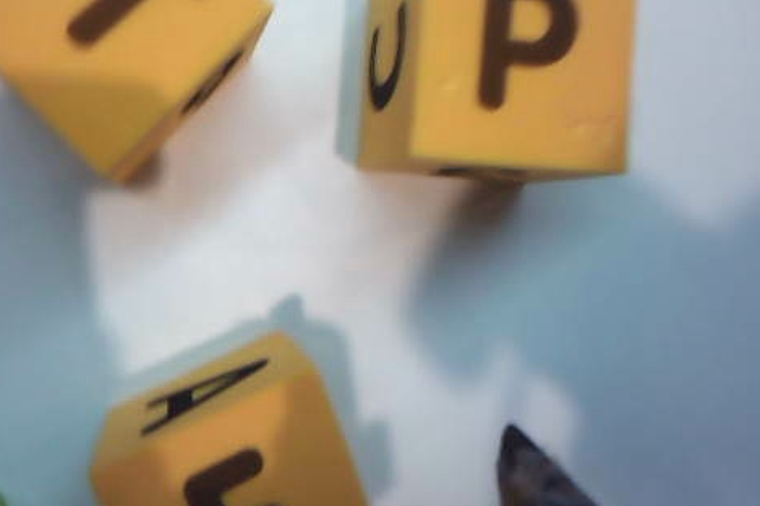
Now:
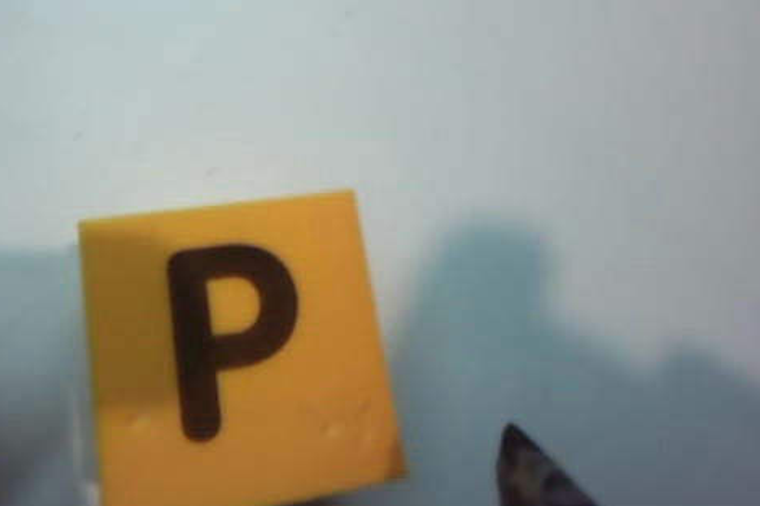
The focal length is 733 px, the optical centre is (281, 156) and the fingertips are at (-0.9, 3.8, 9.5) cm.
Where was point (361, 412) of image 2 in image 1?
[604, 121]
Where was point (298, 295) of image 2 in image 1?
[579, 26]
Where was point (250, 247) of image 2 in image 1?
out of view
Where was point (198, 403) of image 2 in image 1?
[491, 82]
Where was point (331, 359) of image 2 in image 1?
[592, 78]
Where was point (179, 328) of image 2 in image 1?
[488, 26]
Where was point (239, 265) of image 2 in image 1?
out of view
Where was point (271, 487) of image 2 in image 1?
[528, 154]
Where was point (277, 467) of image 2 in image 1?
[536, 142]
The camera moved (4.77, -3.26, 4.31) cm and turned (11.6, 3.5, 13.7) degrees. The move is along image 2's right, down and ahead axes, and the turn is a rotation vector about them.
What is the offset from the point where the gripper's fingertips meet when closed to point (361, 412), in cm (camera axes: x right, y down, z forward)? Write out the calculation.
Same point in image 1: (604, 121)
Lens distortion: small
Without the rotation = (604, 121) rotated by (-11.6, -3.5, -13.7) degrees = (553, 199)
Shift in y = 199 - 412 = -213 px
Pixels from centre = 199 - 156 = 43 px
Depth = (focal length * move down - pixels from centre * move ahead) / shift = (733 * (-3.26) - 43 * 4.31) / (-213) = (-2389.58 - 185.33) / (-213) = -2574.91 / (-213) = 12.1 cm
Right of the camera = (x - centre x) * depth / focal length = (361 - 281) * 12.1 / 733 = 1.3 cm
Down from the camera = (y - centre y) * depth / focal length = (412 - 156) * 12.1 / 733 = 4.2 cm
Offset = (right, down, depth) - fingertips = (1.3, 4.2, 12.1) - (-0.9, 3.8, 9.5) = (2.2, 0.4, 2.6) cm
Between the fingers? no
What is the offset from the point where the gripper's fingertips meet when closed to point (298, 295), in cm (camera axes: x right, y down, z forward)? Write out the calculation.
Same point in image 1: (579, 26)
Lens distortion: small
Without the rotation = (579, 26) rotated by (-11.6, -3.5, -13.7) degrees = (502, 117)
Shift in x = 502 - 298 = 204 px
Pixels from centre = 502 - 281 = 221 px
Depth = (focal length * move right - pixels from centre * move ahead) / shift = (733 * 4.77 - 221 * 4.31) / 204 = (3496.41 - 952.51) / 204 = 2543.9 / 204 = 12.5 cm
Right of the camera = (x - centre x) * depth / focal length = (298 - 281) * 12.5 / 733 = 0.3 cm
Down from the camera = (y - centre y) * depth / focal length = (295 - 156) * 12.5 / 733 = 2.4 cm
Offset = (right, down, depth) - fingertips = (0.3, 2.4, 12.5) - (-0.9, 3.8, 9.5) = (1.2, -1.4, 3.0) cm
Between the fingers? no
